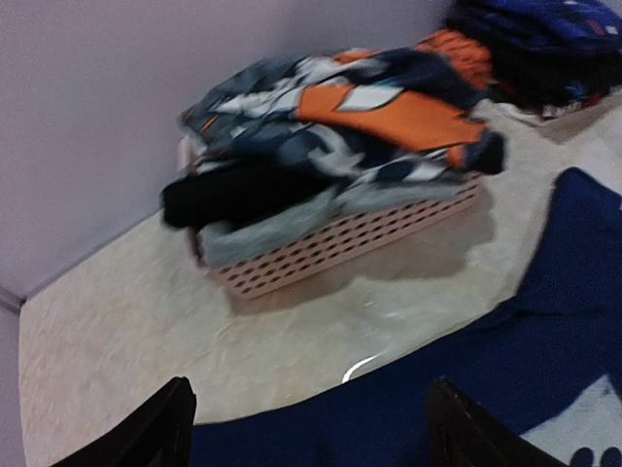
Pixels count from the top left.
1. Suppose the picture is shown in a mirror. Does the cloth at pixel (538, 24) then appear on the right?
no
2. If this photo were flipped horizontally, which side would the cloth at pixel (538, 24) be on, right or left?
left
